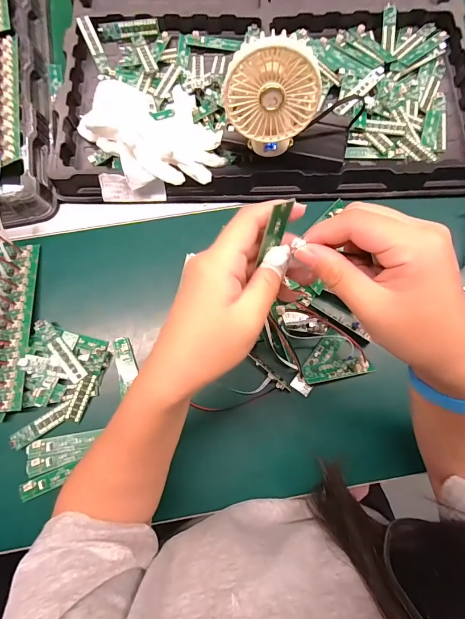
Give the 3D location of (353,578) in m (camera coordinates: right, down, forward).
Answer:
(0.090, 0.200, 0.239)

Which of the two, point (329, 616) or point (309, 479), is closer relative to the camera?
point (329, 616)

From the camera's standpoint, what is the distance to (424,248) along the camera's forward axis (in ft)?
0.51

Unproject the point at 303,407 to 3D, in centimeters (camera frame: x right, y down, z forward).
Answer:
(8.6, 11.8, 38.8)

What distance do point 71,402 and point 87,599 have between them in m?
0.20

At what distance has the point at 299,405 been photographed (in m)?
0.39

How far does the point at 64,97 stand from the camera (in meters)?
0.41

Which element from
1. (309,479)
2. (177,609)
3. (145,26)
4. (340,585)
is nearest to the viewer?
(177,609)

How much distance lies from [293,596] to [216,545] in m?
0.06

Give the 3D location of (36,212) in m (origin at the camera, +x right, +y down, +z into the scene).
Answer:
(-0.249, -0.124, 0.408)

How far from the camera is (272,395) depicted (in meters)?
0.39

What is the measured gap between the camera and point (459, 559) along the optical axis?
8.09 inches

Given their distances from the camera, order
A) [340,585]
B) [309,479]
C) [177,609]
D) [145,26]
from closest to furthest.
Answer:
[177,609] < [340,585] < [309,479] < [145,26]

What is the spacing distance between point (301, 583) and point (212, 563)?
0.220 feet

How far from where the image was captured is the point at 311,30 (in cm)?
46.5

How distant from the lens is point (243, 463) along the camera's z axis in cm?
36.8

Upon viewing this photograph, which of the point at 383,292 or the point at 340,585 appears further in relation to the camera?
the point at 340,585

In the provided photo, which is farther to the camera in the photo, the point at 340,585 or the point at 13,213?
the point at 13,213

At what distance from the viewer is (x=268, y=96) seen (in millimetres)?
300

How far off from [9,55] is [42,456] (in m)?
0.51

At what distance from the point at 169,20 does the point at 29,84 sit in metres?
0.21

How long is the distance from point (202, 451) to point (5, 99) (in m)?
0.50

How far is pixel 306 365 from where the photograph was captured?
0.37 metres
